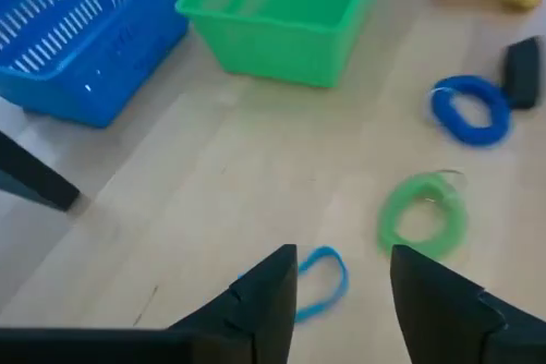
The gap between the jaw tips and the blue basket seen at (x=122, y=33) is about twenty-three centimetres.
